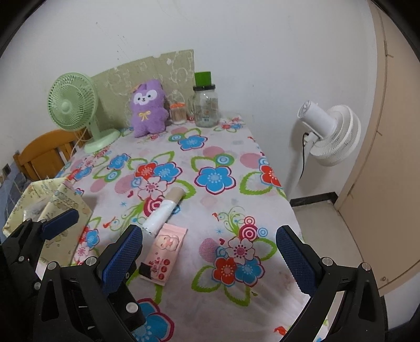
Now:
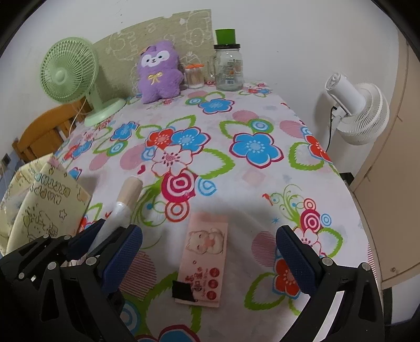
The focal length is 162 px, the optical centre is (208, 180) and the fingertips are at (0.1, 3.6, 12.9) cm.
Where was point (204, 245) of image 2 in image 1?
[165, 244]
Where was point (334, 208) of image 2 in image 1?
[272, 223]
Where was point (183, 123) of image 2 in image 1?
[164, 158]
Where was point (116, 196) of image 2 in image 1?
[111, 212]
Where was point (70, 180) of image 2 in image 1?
[78, 197]
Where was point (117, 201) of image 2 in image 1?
[112, 216]
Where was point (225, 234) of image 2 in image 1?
[180, 239]
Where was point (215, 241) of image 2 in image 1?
[172, 243]
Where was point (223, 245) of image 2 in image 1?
[177, 246]
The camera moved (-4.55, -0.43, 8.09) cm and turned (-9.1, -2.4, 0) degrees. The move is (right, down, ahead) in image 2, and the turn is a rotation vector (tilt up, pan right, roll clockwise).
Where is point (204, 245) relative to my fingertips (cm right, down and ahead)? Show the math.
Same point in image 1: (165, 244)
Lens distortion: too large to triangulate
Depth ≈ 14.1 cm
Right of the camera ≈ -0.4 cm
Down from the camera ≈ 6.0 cm
Offset = (right, down, depth) - fingertips = (-0.4, 6.0, 14.1) - (0.1, 3.6, 12.9) = (-0.5, 2.4, 1.2) cm
Between the fingers? no
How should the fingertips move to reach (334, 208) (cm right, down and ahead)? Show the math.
Same point in image 1: (272, 223)
Lens distortion: too large to triangulate
Depth ≈ 15.3 cm
Right of the camera ≈ 15.5 cm
Down from the camera ≈ 3.4 cm
Offset = (right, down, depth) - fingertips = (15.5, 3.4, 15.3) - (0.1, 3.6, 12.9) = (15.4, -0.2, 2.4) cm
Between the fingers? no
